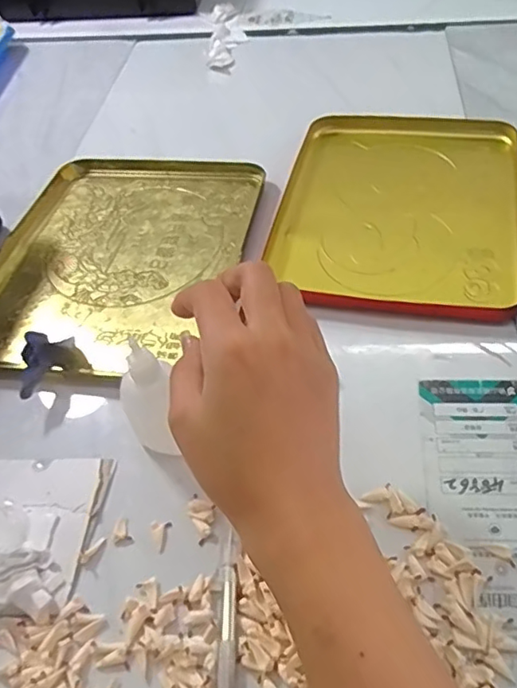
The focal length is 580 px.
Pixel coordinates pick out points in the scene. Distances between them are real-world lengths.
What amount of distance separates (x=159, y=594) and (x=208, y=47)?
0.630 meters

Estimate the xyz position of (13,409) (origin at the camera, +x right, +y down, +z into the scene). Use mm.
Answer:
(-163, 43, 415)

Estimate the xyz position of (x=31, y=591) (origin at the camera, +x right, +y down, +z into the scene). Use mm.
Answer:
(-115, 127, 319)

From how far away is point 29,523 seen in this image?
0.354 metres

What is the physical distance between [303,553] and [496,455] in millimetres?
165

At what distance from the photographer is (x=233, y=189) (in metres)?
0.532

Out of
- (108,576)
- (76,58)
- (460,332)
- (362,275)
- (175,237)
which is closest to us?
(108,576)

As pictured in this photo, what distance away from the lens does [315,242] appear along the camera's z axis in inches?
18.95

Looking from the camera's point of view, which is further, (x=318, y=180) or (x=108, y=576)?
(x=318, y=180)

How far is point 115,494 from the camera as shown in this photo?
1.192 ft

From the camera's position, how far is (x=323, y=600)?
22.9 cm

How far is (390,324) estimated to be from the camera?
1.338 ft

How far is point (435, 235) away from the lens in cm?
46.8

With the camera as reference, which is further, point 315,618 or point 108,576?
point 108,576

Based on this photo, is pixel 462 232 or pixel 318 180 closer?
pixel 462 232

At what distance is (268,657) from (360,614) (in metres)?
0.089

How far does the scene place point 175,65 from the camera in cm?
70.0

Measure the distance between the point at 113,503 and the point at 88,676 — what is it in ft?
0.292

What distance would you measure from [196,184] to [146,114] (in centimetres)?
19.6

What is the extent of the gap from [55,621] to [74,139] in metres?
0.503

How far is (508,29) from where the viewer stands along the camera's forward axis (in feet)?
2.229

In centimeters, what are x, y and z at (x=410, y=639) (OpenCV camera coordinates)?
(5.8, 11.2, 22.1)

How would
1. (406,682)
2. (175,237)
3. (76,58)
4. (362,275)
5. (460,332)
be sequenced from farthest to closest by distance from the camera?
1. (76,58)
2. (175,237)
3. (362,275)
4. (460,332)
5. (406,682)
